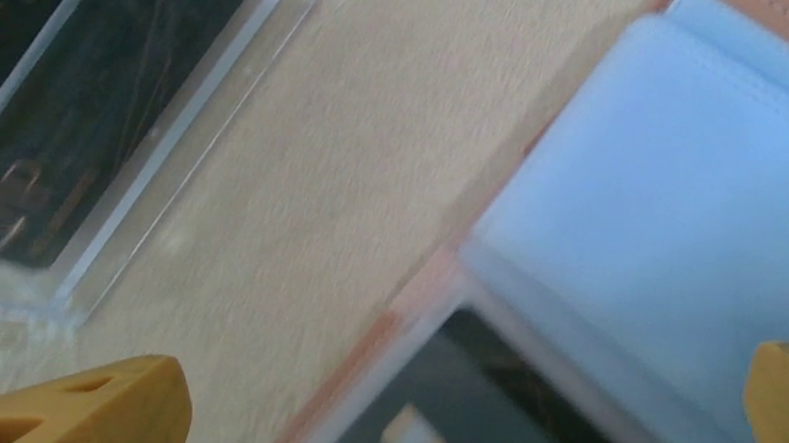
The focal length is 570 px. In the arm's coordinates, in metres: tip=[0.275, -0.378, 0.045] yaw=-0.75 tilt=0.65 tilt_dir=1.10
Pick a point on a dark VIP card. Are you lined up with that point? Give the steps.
Dark VIP card: at (466, 437)
Spot straight below the gripper: (480, 355)
Offset right in the image ≈ -0.003 m
Offset up in the image ≈ -0.016 m
Image right, in the arm's axes = (cos(yaw), sin(yaw)) = (cos(-0.75), sin(-0.75)) = (0.732, -0.682)
Image up, in the arm's axes = (-sin(yaw), cos(yaw)) = (0.682, 0.732)
Move = offset right × image right + offset up × image up = -0.003 × (0.732, -0.682) + (-0.016) × (0.682, 0.732) = (-0.013, -0.010) m
Goal = tip + move = (0.275, -0.378) + (-0.013, -0.010) = (0.262, -0.388) m
Length of the move = √((-0.013)² + (-0.010)²) = 0.016 m
Lined up (within 0.02 m)? 0.016 < 0.02, so yes
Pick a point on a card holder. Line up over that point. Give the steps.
Card holder: at (698, 430)
Spot straight below the gripper: (480, 355)
Offset right in the image ≈ 0.040 m
Offset up in the image ≈ -0.012 m
Image right, in the arm's axes = (cos(yaw), sin(yaw)) = (cos(-0.75), sin(-0.75)) = (0.732, -0.682)
Image up, in the arm's axes = (-sin(yaw), cos(yaw)) = (0.682, 0.732)
Move = offset right × image right + offset up × image up = 0.040 × (0.732, -0.682) + (-0.012) × (0.682, 0.732) = (0.021, -0.036) m
Goal = tip + move = (0.275, -0.378) + (0.021, -0.036) = (0.296, -0.414) m
Length of the move = √(0.021² + (-0.036)²) = 0.042 m
Lined up already (within 0.02 m)? 0.042 ≥ 0.02, so no
